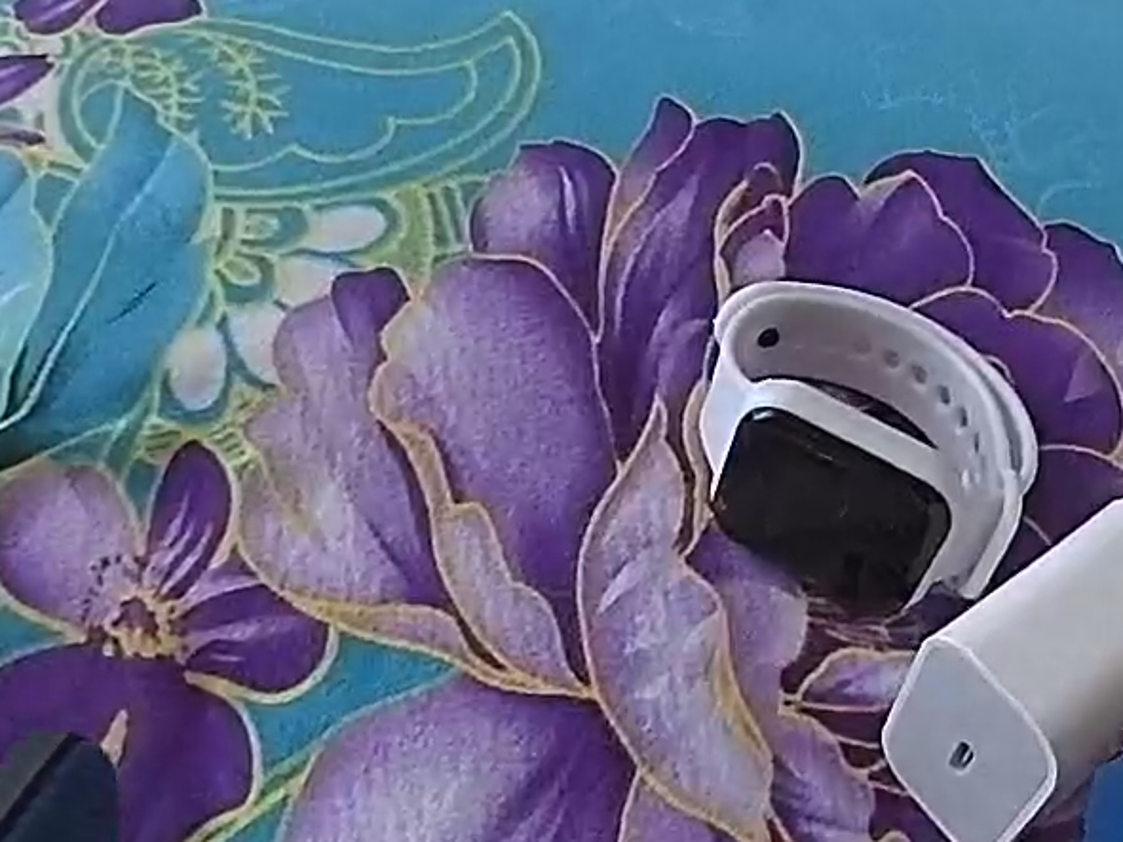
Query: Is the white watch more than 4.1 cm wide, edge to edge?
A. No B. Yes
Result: B
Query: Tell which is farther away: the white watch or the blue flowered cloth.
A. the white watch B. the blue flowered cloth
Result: B
